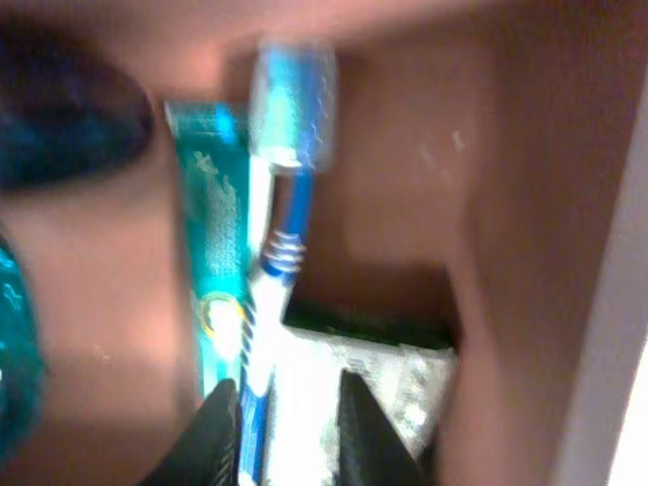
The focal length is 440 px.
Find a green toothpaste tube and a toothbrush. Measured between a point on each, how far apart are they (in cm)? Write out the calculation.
Green toothpaste tube: pixel (208, 123), depth ≈ 14.8 cm
Toothbrush: pixel (294, 85), depth ≈ 13.2 cm
Offset across the image ≈ 2.9 cm
Depth offset = 14.8 − 13.2 = 1.6 cm
Straight-line distance = √(offset across the image² + depth offset²) = √(2.9² + 1.6²) = 3.3 cm
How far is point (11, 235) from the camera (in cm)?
16.7
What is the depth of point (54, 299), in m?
0.172
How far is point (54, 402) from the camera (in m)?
0.182
